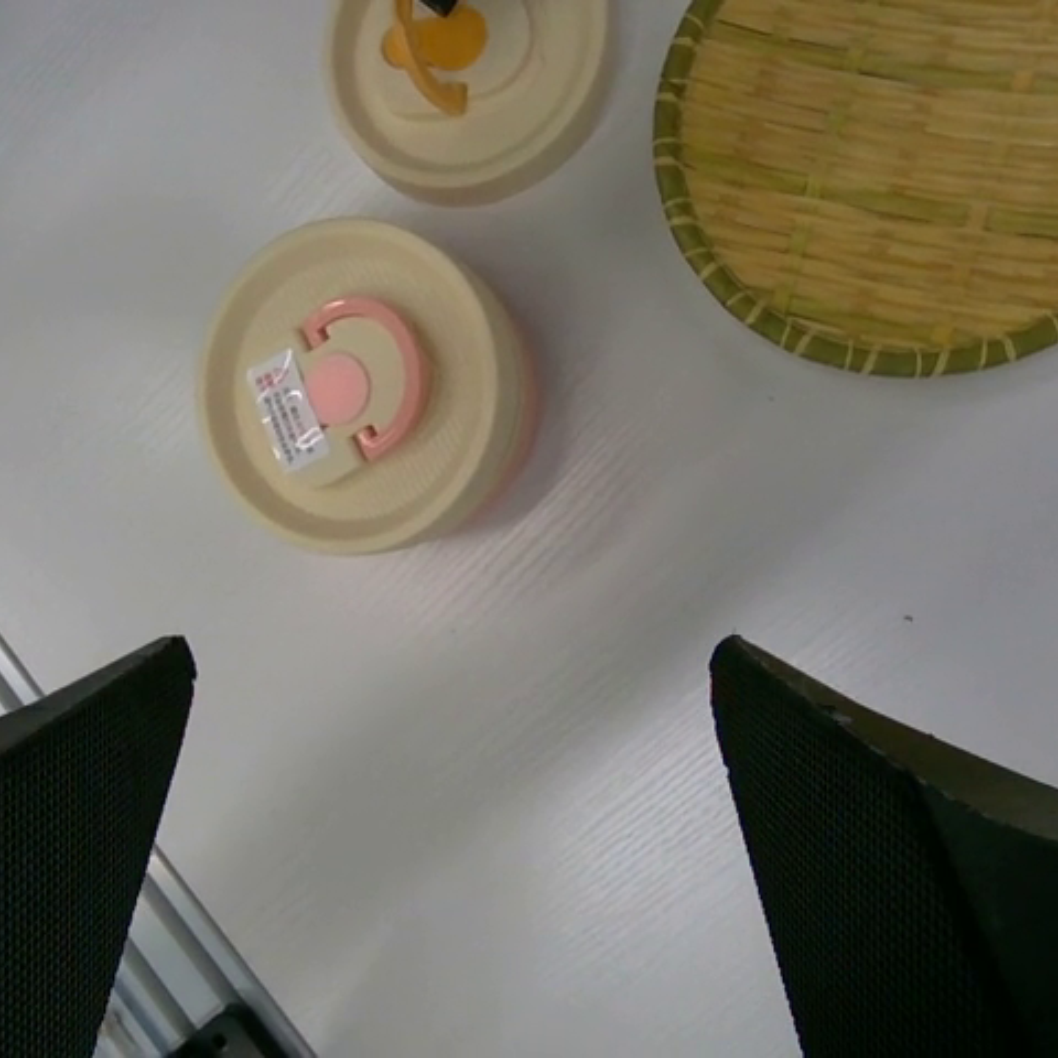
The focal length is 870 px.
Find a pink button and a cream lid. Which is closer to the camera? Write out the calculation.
Pink button: pixel (338, 386), depth ~ 29.4 cm
Cream lid: pixel (534, 54), depth ~ 32.9 cm
Depths: 29.4 < 32.9
Closer: pink button
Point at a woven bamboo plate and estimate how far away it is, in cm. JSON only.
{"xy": [920, 188], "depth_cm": 29.9}
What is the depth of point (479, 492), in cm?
29.6
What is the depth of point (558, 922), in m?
0.351
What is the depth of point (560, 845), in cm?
35.0
